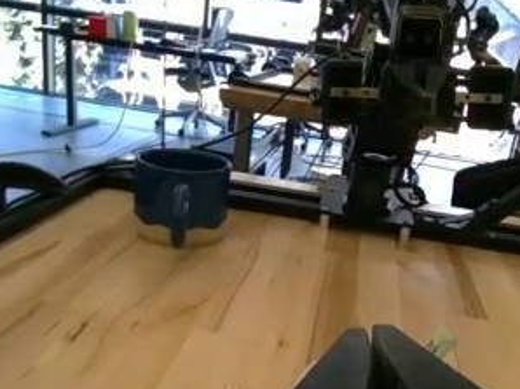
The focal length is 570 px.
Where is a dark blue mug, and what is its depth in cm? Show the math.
Position in the image: (182, 177)
Edges: (135, 198), (225, 198)
Span in pixels = 225 − 135 = 90 px
Actual span ≈ 9.7 cm
Depth = focal length × actual span ÷ span in pixels = 570 × 9.7 ÷ 90 = 61.4 cm
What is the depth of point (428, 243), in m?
0.76
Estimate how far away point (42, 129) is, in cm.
430.2
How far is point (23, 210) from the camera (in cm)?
61.5
